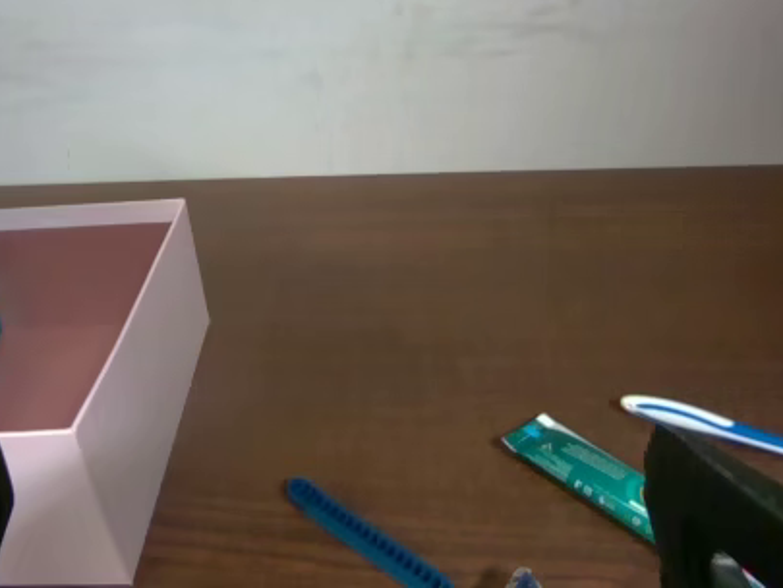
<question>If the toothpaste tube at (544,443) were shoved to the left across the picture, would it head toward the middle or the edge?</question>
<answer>The middle.</answer>
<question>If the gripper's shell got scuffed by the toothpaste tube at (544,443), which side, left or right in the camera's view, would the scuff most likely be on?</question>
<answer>Right.</answer>
